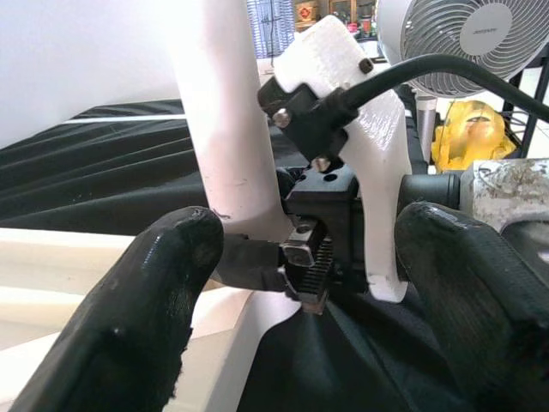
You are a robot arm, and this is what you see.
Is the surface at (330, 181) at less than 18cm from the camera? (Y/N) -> Y.
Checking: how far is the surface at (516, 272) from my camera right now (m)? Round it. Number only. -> 0.06
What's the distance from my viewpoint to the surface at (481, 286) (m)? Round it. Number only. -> 0.06
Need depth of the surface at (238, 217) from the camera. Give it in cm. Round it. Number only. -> 13
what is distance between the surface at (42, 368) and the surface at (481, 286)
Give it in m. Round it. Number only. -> 0.08
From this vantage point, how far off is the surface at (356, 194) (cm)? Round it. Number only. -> 12
